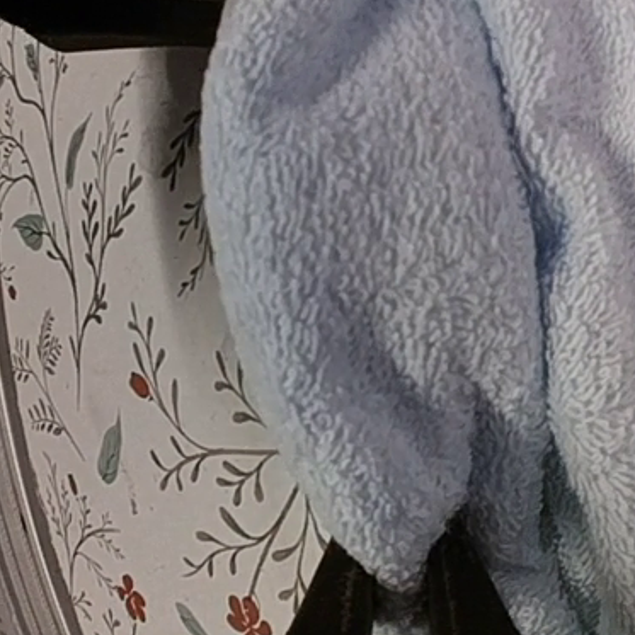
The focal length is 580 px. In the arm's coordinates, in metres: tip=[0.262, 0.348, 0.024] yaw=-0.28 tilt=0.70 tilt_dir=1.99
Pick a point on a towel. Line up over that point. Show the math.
Towel: pixel (571, 118)
Spot straight below the gripper: (402, 534)
Offset right in the image ~ 0.029 m
Offset up in the image ~ 0.074 m
Image right, in the arm's axes = (cos(yaw), sin(yaw)) = (cos(-0.28), sin(-0.28)) = (0.961, -0.276)
Image up, in the arm's axes = (-sin(yaw), cos(yaw)) = (0.276, 0.961)
Move = offset right * image right + offset up * image up = 0.029 * (0.961, -0.276) + 0.074 * (0.276, 0.961) = (0.048, 0.063) m
Target = tip + move = (0.262, 0.348) + (0.048, 0.063) = (0.310, 0.411) m
Distance to move = sqrt(0.048**2 + 0.063**2) = 0.079 m
Lined up before the move (within 0.02 m)? 0.079 >= 0.02, so no
